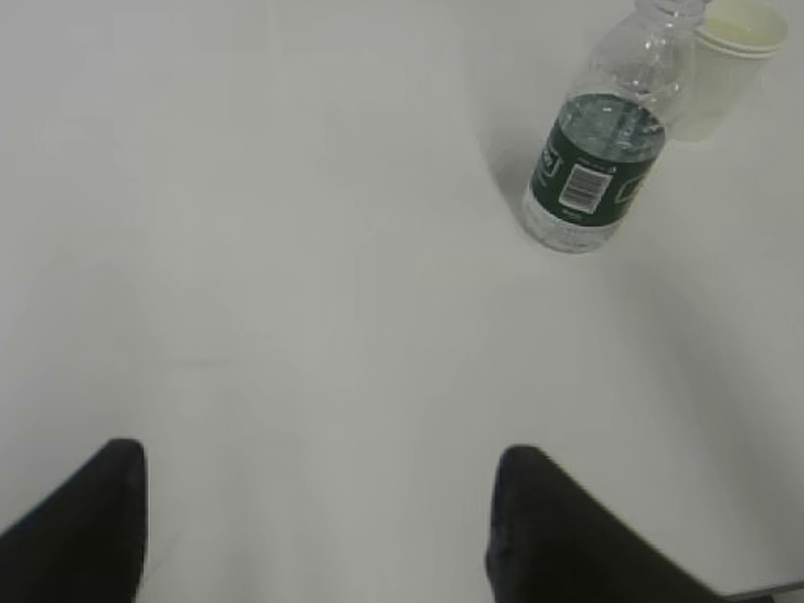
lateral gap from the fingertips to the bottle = right 6 inches
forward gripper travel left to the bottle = 12 inches
